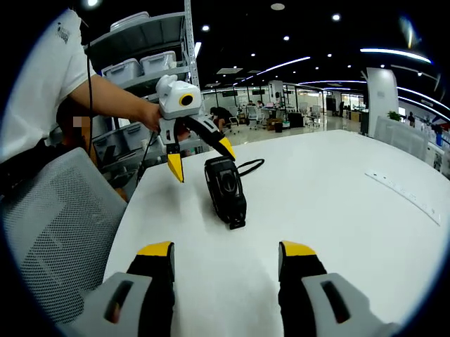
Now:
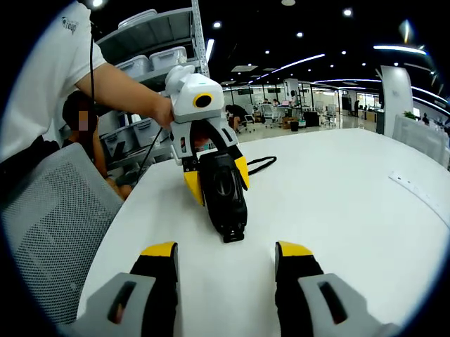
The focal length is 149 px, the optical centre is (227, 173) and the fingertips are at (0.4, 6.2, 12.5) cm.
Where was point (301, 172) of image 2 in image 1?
[287, 172]
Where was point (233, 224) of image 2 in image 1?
[237, 214]
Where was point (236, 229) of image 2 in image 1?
[239, 218]
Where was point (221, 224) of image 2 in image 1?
[227, 215]
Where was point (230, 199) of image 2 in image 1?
[234, 194]
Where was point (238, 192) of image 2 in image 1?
[239, 189]
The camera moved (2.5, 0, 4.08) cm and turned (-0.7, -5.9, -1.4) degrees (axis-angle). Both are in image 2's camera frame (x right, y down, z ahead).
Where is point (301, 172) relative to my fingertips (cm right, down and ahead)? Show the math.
Match in image 1: (287, 172)
Lens distortion: small
Corrected for the turn = (287, 172) rotated by (0.7, 5.9, 1.4) degrees = (306, 172)
Disparity in x = 306 − 301 = 5 px, too small to triangulate
Depth ≈ 27.3 cm
Right of the camera ≈ 14.9 cm
Down from the camera ≈ -0.2 cm
Offset = (right, down, depth) − fingertips = (14.9, -0.2, 27.3) − (0.4, 6.2, 12.5) = (14.5, -6.4, 14.8) cm
Is that point where the fingertips would close? no
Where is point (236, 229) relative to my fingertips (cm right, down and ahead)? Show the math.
Match in image 1: (239, 218)
Lens distortion: too large to triangulate
Depth ≈ 15.5 cm
Right of the camera ≈ 1.0 cm
Down from the camera ≈ 6.2 cm
Offset = (right, down, depth) − fingertips = (1.0, 6.2, 15.5) − (0.4, 6.2, 12.5) = (0.6, 0.0, 3.0) cm
Is that point where the fingertips would close? no
